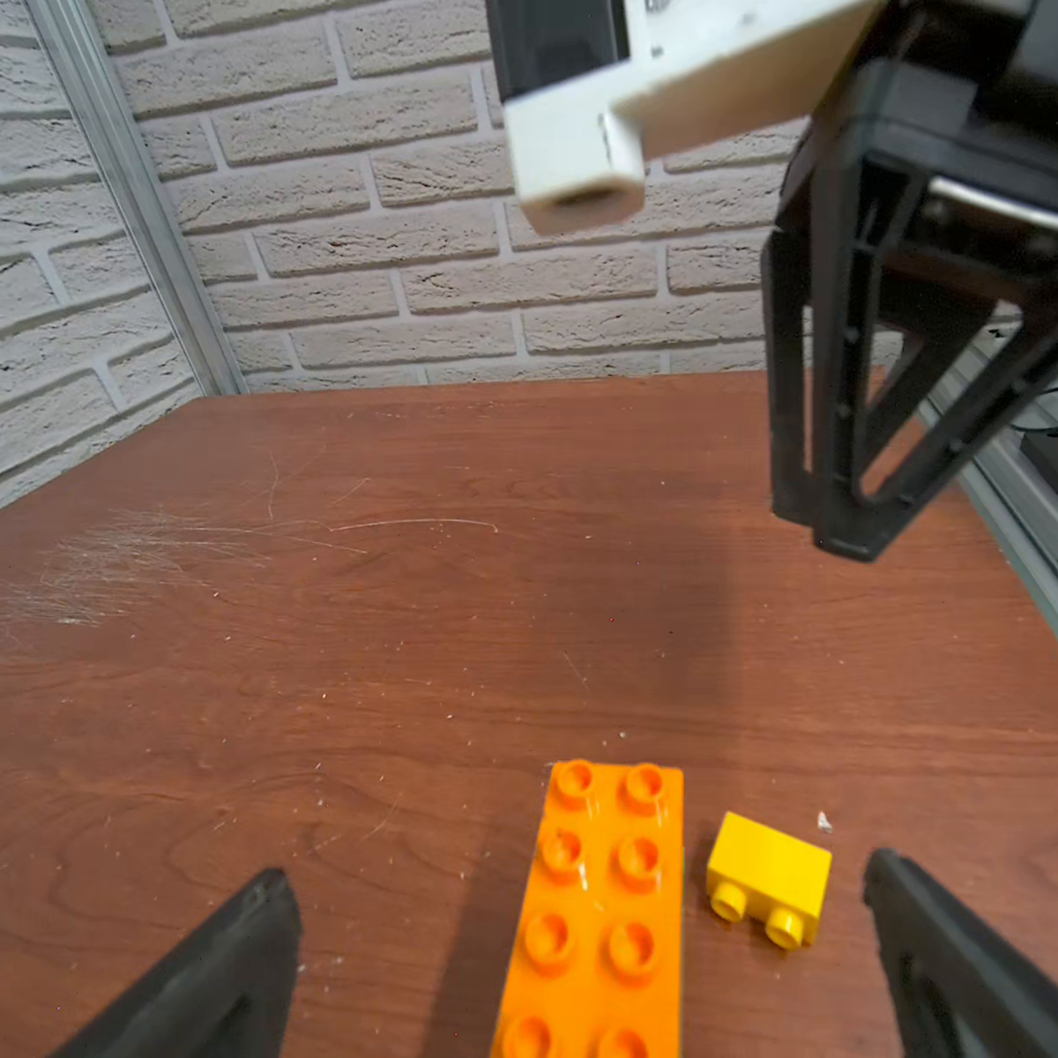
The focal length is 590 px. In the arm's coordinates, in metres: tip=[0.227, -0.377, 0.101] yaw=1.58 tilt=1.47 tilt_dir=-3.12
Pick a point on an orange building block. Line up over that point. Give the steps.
Orange building block: at (594, 964)
Going straight down, the gripper lands at: (608, 957)
Error right in the picture ≈ -0.002 m
Error up in the picture ≈ 0.000 m
Picture right, in the arm's axes = (cos(yaw), sin(yaw)) = (cos(1.58), sin(1.58)) = (-0.009, 1.000)
Picture up, in the arm's axes = (-sin(yaw), cos(yaw)) = (-1.000, -0.009)
Move = error right · picture right + error up · picture up = -0.002 · (-0.009, 1.000) + 0.000 · (-1.000, -0.009) = (0.000, -0.002) m
Target = tip + move = (0.227, -0.377) + (0.000, -0.002) = (0.227, -0.379) m
Length of the move = √(0.000² + (-0.002)²) = 0.002 m
Lined up before moving (within 0.02 m)? 0.002 < 0.02, so yes
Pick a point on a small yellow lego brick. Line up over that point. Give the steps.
Small yellow lego brick: at (771, 872)
Going straight down, the gripper lands at: (608, 957)
Error right in the picture ≈ 0.041 m
Error up in the picture ≈ 0.042 m
Picture right, in the arm's axes = (cos(yaw), sin(yaw)) = (cos(1.58), sin(1.58)) = (-0.009, 1.000)
Picture up, in the arm's axes = (-sin(yaw), cos(yaw)) = (-1.000, -0.009)
Move = error right · picture right + error up · picture up = 0.041 · (-0.009, 1.000) + 0.042 · (-1.000, -0.009) = (-0.042, 0.041) m
Target = tip + move = (0.227, -0.377) + (-0.042, 0.041) = (0.185, -0.336) m
Length of the move = √((-0.042)² + 0.041²) = 0.059 m
Lined up before moving (within 0.02 m)? 0.059 ≥ 0.02, so no
